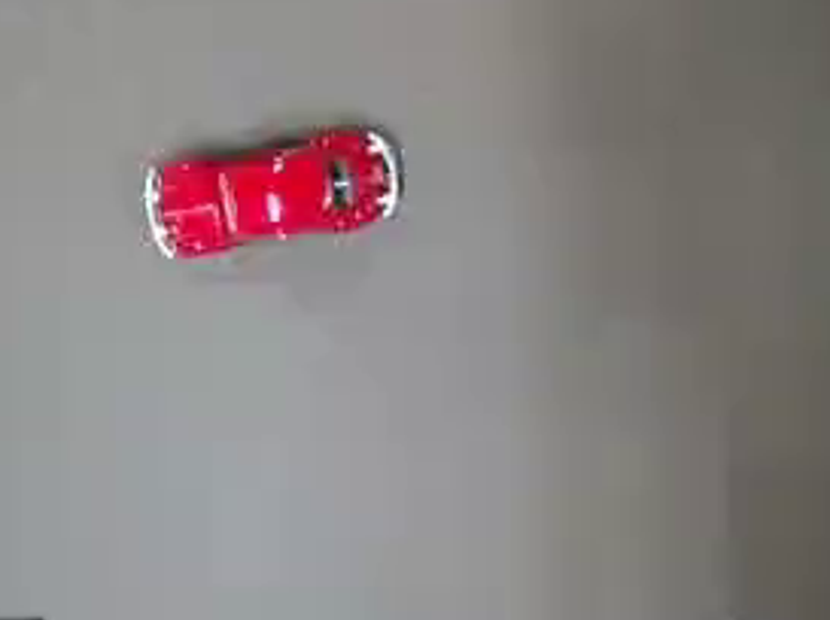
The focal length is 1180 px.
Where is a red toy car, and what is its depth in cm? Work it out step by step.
Position in the image: (329, 183)
Opposite edges: (150, 218), (398, 170)
Size in pixels = sqrt((398 - 150)^2 + (218 - 170)^2) = 253 px
Actual size ≈ 11.8 cm
Depth = focal length * actual size / size in pixels = 1180 * 11.8 / 253 = 55.0 cm
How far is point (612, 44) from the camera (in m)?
0.56
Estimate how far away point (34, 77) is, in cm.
55.9
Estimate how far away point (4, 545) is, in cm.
59.0
